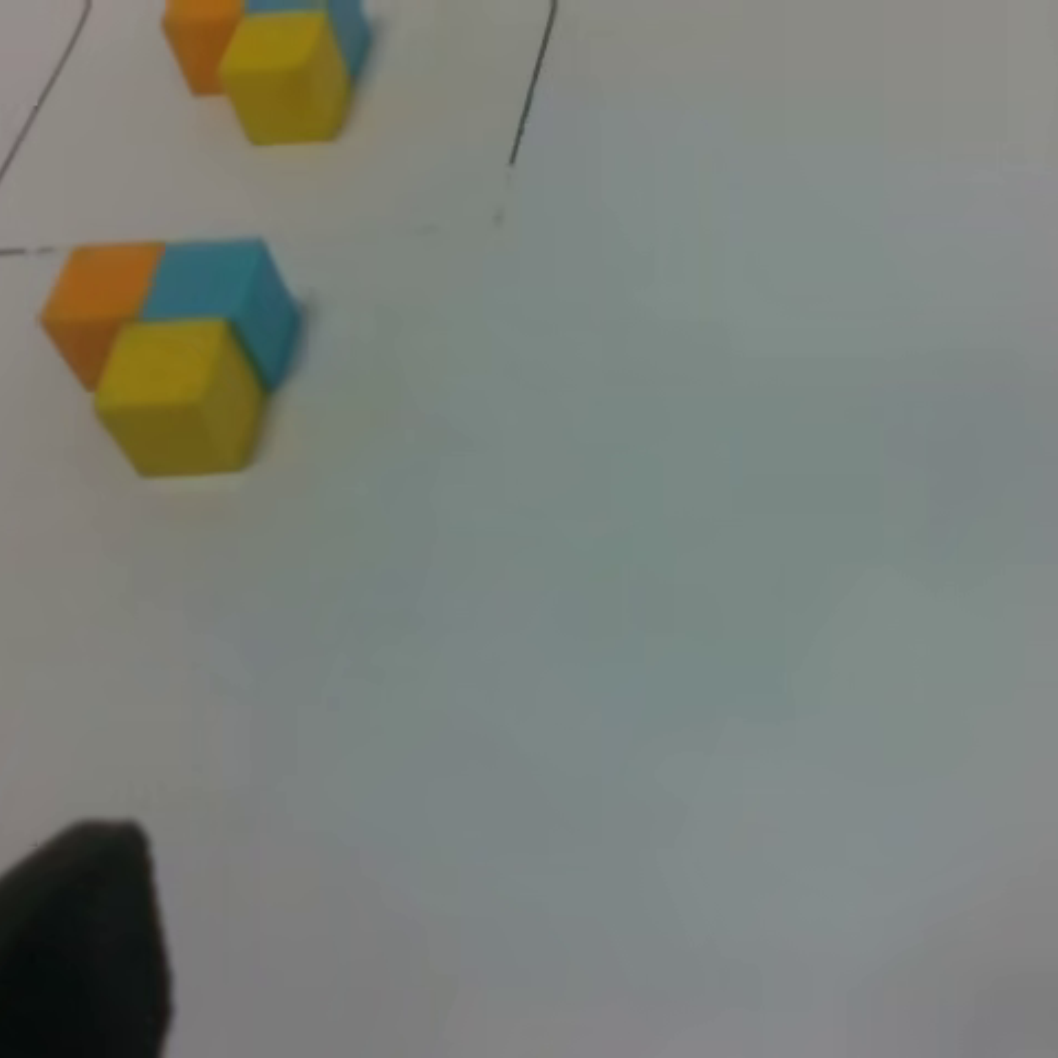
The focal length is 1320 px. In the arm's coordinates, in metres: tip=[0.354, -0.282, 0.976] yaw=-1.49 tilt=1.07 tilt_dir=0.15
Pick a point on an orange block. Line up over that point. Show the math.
Orange block: at (104, 285)
Going straight down, the gripper lands: below the image
Offset right in the image ~ -0.209 m
Offset up in the image ~ 0.326 m
Image right, in the arm's axes = (cos(yaw), sin(yaw)) = (cos(-1.49), sin(-1.49)) = (0.081, -0.997)
Image up, in the arm's axes = (-sin(yaw), cos(yaw)) = (0.997, 0.081)
Move = offset right * image right + offset up * image up = -0.209 * (0.081, -0.997) + 0.326 * (0.997, 0.081) = (0.308, 0.235) m
New position = tip + move = (0.354, -0.282) + (0.308, 0.235) = (0.662, -0.047) m
Distance to move = sqrt(0.308**2 + 0.235**2) = 0.387 m
Already lined up (within 0.02 m)? 0.387 >= 0.02, so no
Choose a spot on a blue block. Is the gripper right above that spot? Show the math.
Blue block: at (208, 281)
Going straight down, the gripper lands: below the image
Offset right in the image ~ -0.167 m
Offset up in the image ~ 0.318 m
Image right, in the arm's axes = (cos(yaw), sin(yaw)) = (cos(-1.49), sin(-1.49)) = (0.081, -0.997)
Image up, in the arm's axes = (-sin(yaw), cos(yaw)) = (0.997, 0.081)
Move = offset right * image right + offset up * image up = -0.167 * (0.081, -0.997) + 0.318 * (0.997, 0.081) = (0.304, 0.192) m
New position = tip + move = (0.354, -0.282) + (0.304, 0.192) = (0.658, -0.090) m
Distance to move = sqrt(0.304**2 + 0.192**2) = 0.360 m
Lined up (within 0.02 m)? 0.360 >= 0.02, so no
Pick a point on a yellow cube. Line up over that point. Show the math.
Yellow cube: at (177, 402)
Going straight down, the gripper lands: below the image
Offset right in the image ~ -0.170 m
Offset up in the image ~ 0.263 m
Image right, in the arm's axes = (cos(yaw), sin(yaw)) = (cos(-1.49), sin(-1.49)) = (0.081, -0.997)
Image up, in the arm's axes = (-sin(yaw), cos(yaw)) = (0.997, 0.081)
Move = offset right * image right + offset up * image up = -0.170 * (0.081, -0.997) + 0.263 * (0.997, 0.081) = (0.248, 0.191) m
New position = tip + move = (0.354, -0.282) + (0.248, 0.191) = (0.602, -0.091) m
Distance to move = sqrt(0.248**2 + 0.191**2) = 0.313 m
Already lined up (within 0.02 m)? 0.313 >= 0.02, so no
